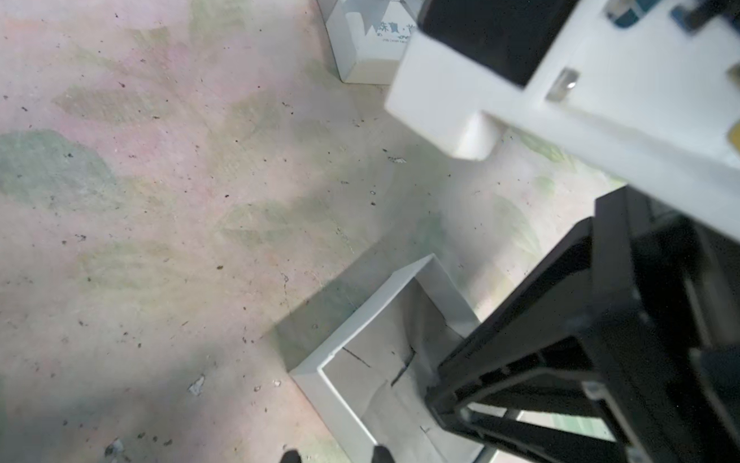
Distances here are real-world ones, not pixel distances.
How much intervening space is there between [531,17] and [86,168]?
0.157 m

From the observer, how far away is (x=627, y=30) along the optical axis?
0.084m

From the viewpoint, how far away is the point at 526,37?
0.278 feet

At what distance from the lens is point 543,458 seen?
132mm

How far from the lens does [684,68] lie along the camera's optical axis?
3.22 inches

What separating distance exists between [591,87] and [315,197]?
0.123 metres

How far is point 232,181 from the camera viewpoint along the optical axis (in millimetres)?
166

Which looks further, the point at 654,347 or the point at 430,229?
the point at 430,229

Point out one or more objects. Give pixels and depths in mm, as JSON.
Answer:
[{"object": "bow", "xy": [369, 21], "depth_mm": 212}]

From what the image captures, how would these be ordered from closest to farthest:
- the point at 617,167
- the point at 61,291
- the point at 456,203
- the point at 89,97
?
the point at 617,167 → the point at 61,291 → the point at 89,97 → the point at 456,203

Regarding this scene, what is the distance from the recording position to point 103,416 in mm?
119

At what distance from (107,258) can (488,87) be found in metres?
0.138

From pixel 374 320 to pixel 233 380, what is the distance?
0.066 meters

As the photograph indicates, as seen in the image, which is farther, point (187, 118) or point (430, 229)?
point (430, 229)

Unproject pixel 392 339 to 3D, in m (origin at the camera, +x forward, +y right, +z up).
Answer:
(0.177, 0.009, -0.047)

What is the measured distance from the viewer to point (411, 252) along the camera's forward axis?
200mm

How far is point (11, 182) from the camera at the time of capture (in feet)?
0.415

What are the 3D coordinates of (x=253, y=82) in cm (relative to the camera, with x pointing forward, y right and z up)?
(18.8, -6.0, 7.0)
